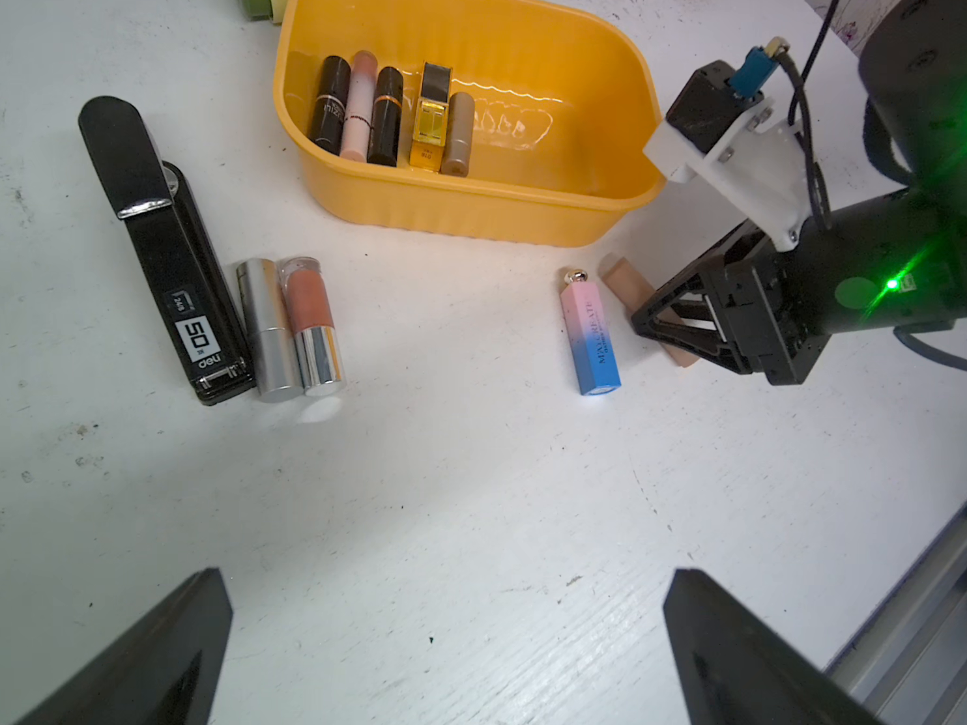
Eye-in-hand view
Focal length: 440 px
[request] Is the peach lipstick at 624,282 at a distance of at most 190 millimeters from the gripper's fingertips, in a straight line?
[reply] no
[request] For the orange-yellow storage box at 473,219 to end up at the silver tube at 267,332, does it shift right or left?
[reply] left
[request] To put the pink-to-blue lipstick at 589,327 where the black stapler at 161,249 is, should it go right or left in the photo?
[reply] left
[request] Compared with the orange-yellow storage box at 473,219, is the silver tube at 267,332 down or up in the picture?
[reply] down
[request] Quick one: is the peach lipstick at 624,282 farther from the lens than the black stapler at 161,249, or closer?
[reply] farther
